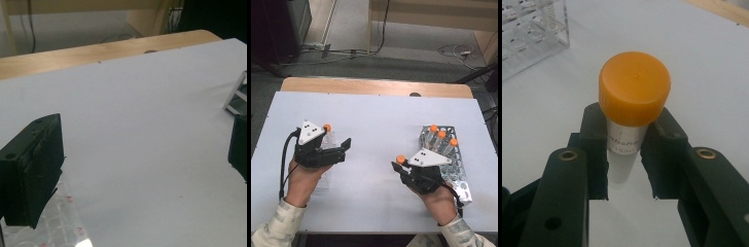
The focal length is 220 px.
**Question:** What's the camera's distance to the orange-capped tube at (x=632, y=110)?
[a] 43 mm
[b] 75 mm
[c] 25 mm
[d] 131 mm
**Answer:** [b] 75 mm

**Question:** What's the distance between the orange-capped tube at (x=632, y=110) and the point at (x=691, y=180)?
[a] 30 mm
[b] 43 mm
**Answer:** [a] 30 mm

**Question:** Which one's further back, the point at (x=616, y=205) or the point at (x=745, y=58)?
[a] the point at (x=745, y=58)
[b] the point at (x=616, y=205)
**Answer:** [a] the point at (x=745, y=58)

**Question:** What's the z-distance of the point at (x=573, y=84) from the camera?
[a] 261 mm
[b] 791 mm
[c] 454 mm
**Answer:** [a] 261 mm

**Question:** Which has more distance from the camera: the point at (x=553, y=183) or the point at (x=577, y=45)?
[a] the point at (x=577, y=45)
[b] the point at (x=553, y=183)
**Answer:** [a] the point at (x=577, y=45)

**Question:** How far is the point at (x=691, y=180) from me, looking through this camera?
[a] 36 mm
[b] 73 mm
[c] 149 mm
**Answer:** [b] 73 mm

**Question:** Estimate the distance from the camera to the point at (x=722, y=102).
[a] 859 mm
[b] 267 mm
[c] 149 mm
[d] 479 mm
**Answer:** [b] 267 mm

